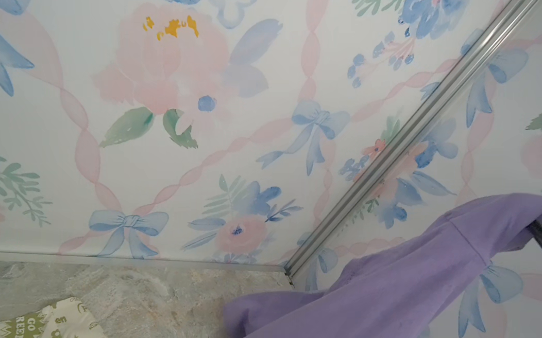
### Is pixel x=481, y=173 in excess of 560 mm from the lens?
Yes.

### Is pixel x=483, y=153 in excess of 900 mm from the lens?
No.

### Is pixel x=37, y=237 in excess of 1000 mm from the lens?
No.

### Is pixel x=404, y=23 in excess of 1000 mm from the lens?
No.

